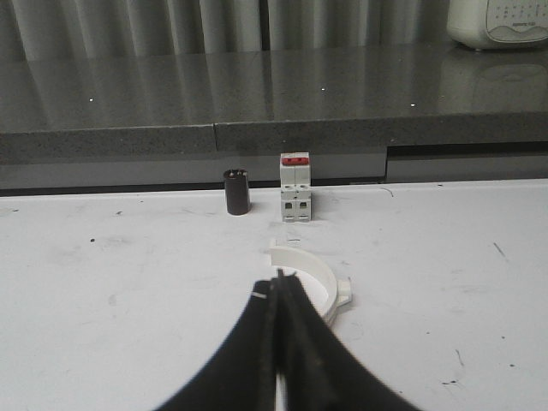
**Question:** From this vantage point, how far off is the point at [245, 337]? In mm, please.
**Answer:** 82 mm

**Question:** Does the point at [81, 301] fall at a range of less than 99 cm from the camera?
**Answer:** yes

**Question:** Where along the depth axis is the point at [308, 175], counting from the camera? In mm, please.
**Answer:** 489 mm

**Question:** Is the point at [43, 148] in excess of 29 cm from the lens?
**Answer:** yes

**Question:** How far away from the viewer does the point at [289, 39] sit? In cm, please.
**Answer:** 112.9 cm

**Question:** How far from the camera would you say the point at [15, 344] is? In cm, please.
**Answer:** 35.2 cm

